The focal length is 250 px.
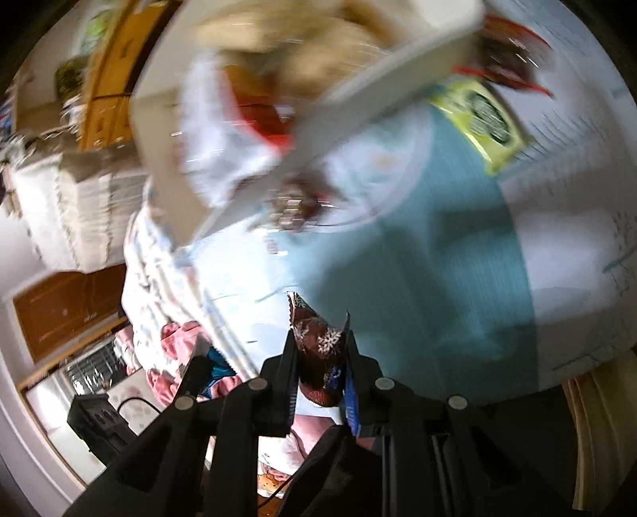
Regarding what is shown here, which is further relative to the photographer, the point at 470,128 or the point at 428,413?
the point at 470,128

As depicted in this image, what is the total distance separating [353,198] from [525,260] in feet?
0.527

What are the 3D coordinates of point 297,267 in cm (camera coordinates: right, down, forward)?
(-2.5, -0.8, 26.9)

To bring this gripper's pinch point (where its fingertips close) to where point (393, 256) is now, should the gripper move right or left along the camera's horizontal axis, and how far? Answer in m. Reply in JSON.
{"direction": "right", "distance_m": 0.065}

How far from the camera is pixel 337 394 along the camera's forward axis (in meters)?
0.105

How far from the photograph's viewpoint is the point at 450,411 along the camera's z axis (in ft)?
0.206

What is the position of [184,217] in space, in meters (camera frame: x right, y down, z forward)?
(-0.140, -0.059, 0.220)

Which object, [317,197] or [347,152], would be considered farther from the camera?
[317,197]

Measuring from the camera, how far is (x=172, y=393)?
92.7 cm

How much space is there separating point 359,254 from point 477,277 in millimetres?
110

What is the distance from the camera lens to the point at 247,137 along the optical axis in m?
0.088

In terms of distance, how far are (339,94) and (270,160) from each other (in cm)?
4.8

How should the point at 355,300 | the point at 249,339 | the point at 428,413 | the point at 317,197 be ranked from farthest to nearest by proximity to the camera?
the point at 249,339 > the point at 355,300 > the point at 317,197 > the point at 428,413

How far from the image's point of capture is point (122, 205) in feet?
3.848

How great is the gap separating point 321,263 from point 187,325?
29.79 inches

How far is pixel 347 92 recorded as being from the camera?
92 millimetres

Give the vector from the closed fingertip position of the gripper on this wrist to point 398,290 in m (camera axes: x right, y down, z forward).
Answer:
(0.072, -0.021, 0.090)

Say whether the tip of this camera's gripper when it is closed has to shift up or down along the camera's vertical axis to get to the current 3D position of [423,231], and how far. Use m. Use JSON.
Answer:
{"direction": "up", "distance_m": 0.072}

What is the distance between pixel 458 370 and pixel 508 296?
99mm

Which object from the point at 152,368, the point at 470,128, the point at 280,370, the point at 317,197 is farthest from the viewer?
the point at 152,368

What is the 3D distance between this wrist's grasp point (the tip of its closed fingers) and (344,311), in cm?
13.4

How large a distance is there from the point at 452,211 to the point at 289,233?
16.3 cm

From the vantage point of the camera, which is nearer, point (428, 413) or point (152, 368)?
point (428, 413)

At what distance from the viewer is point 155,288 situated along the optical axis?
0.841 m

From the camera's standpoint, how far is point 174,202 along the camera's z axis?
21.6cm

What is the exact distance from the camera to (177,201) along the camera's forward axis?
0.716 ft

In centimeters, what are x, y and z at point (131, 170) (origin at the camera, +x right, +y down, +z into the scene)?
(-105.6, -58.0, 97.3)
